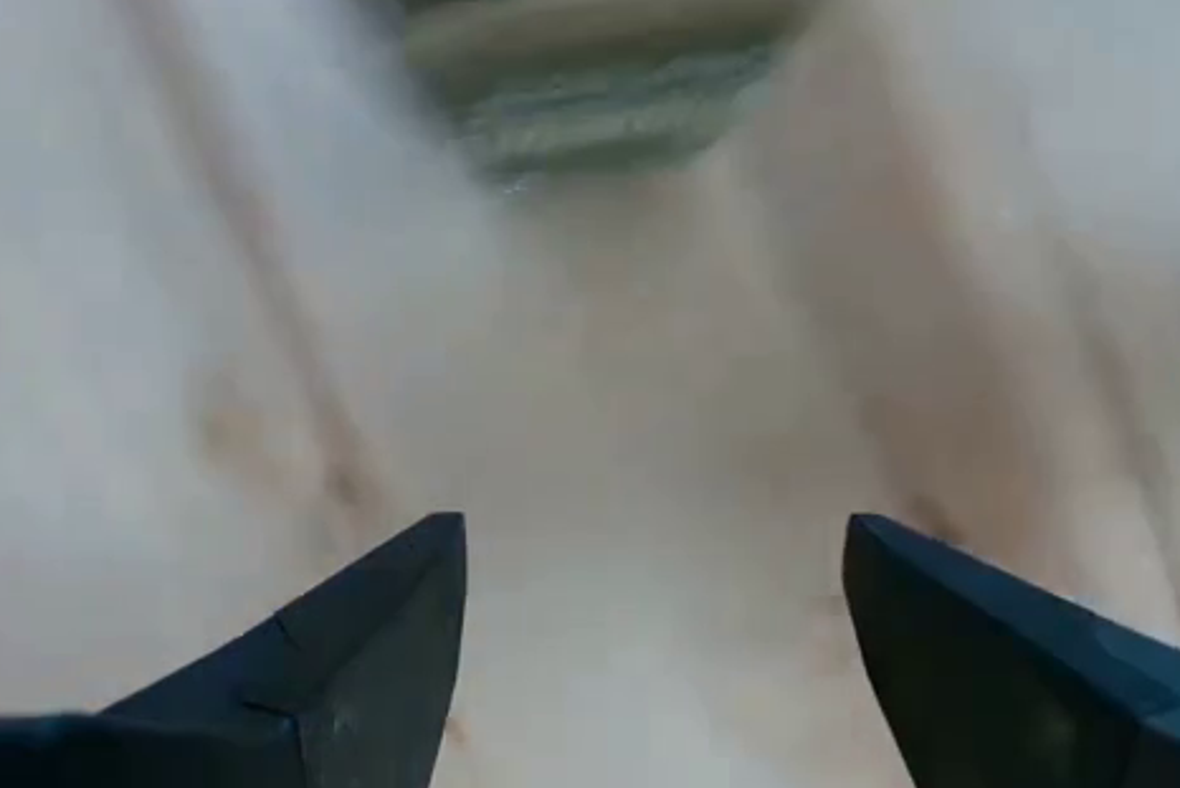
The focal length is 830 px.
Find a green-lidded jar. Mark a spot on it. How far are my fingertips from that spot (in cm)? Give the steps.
Where the fingertips would meet: at (661, 546), depth ≈ 10.9 cm
Green-lidded jar: at (586, 49), depth ≈ 14.1 cm
Ahead = object depth - fingertip depth = 14.1 - 10.9 = 3.2 cm
Right of the fingertips ≈ -1.0 cm
Down from the fingertips ≈ -8.0 cm
Straight-line distance = √(ahead² + right² + down²) = √(3.2² + (-1.0)² + (-8.0)²) = 8.7 cm
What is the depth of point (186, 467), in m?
0.149
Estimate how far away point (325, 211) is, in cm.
14.4
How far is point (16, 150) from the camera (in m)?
0.142
